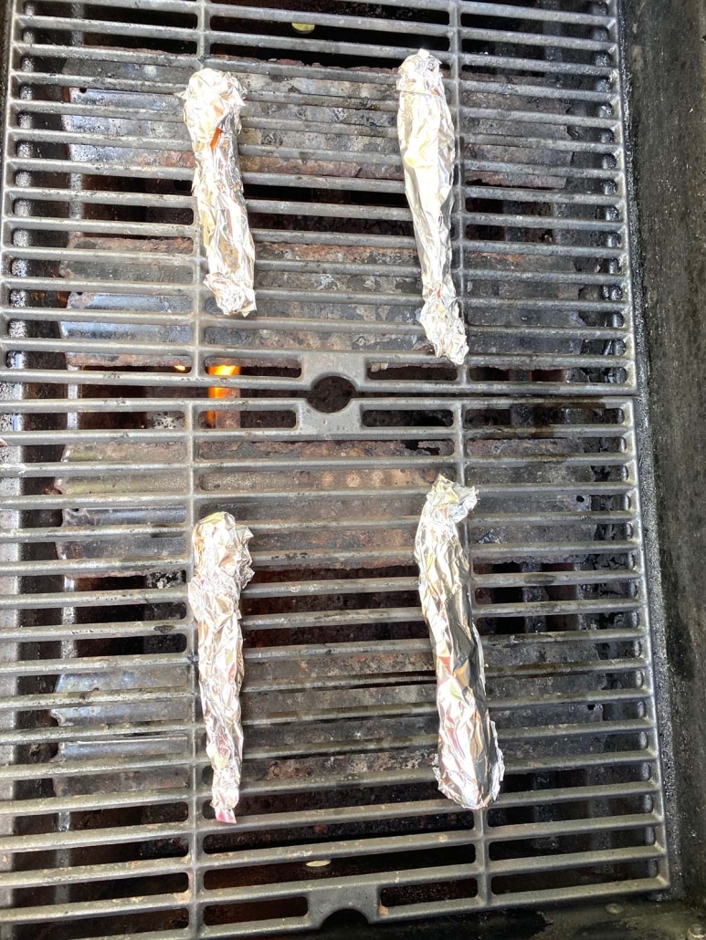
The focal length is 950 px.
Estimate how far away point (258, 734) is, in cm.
64.0
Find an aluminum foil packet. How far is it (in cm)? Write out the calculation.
Position in the image: (457, 652)
Edge pixels: (439, 475), (473, 808)
Size in pixels = √((473 − 439)² + (808 − 475)²) = 335 px
Physical size ≈ 22.5 cm
Distance from the camera = focal length × physical size / size in pixels = 950 × 22.5 / 335 = 63.8 cm
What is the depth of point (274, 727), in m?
0.643
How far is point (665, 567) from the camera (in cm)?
68.1
